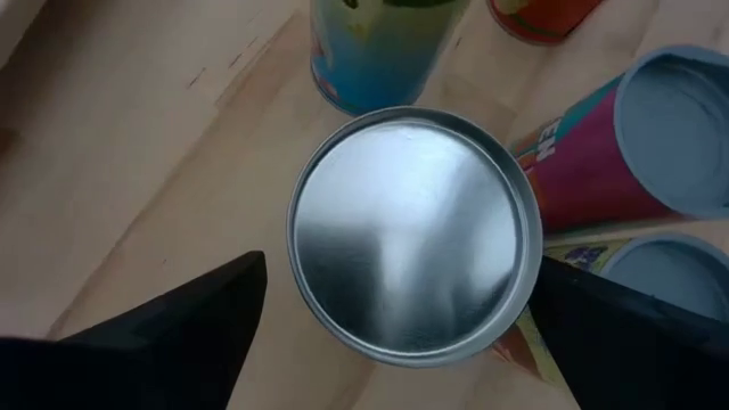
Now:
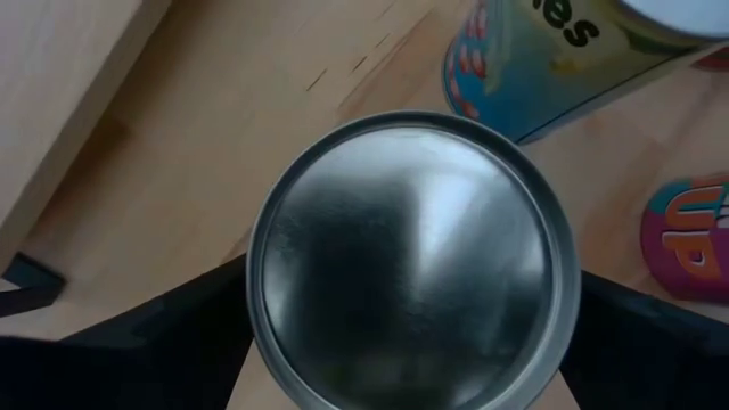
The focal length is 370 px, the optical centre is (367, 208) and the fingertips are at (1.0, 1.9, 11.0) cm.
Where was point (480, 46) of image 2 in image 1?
[314, 29]
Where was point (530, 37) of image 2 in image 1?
[330, 10]
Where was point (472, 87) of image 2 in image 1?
[321, 65]
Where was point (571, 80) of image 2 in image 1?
[367, 38]
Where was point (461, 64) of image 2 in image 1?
[313, 48]
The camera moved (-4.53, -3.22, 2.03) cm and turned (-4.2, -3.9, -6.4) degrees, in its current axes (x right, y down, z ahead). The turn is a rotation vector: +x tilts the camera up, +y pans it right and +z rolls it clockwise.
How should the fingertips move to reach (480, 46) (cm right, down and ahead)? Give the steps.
In image 1: (314, 29)
Lens distortion: small
Corrected for the turn = (314, 29) rotated by (4.2, 3.9, 6.4) degrees = (360, -8)
Disparity in x = 360 - 480 = -120 px
Pixels from centre = 360 - 367 = -7 px
Depth = (focal length * move right - pixels from centre * move ahead) / disparity = (370 * (-4.53) - (-7) * 2.03) / (-120) = (-1676.1 - (-14.21)) / (-120) = -1661.89 / (-120) = 13.8 cm
Right of the camera = (x - centre x) * depth / focal length = (480 - 367) * 13.8 / 370 = 4.2 cm
Down from the camera = (y - centre y) * depth / focal length = (46 - 208) * 13.8 / 370 = -6.0 cm
Offset = (right, down, depth) - fingertips = (4.2, -6.0, 13.8) - (1.0, 1.9, 11.0) = (3.2, -7.9, 2.8) cm
Would the fingertips close on that exact spot? no
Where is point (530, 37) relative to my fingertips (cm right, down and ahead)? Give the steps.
In image 1: (330, 10)
Lens distortion: small
Corrected for the turn = (330, 10) rotated by (4.2, 3.9, 6.4) degrees = (379, -27)
Disparity in x = 379 - 530 = -151 px
Pixels from centre = 379 - 367 = 12 px
Depth = (focal length * move right - pixels from centre * move ahead) / disparity = (370 * (-4.53) - 12 * 2.03) / (-151) = (-1676.1 - 24.36) / (-151) = -1700.46 / (-151) = 11.3 cm
Right of the camera = (x - centre x) * depth / focal length = (530 - 367) * 11.3 / 370 = 5.0 cm
Down from the camera = (y - centre y) * depth / focal length = (37 - 208) * 11.3 / 370 = -5.2 cm
Offset = (right, down, depth) - fingertips = (5.0, -5.2, 11.3) - (1.0, 1.9, 11.0) = (4.0, -7.1, 0.3) cm
Would the fingertips close on that exact spot? no
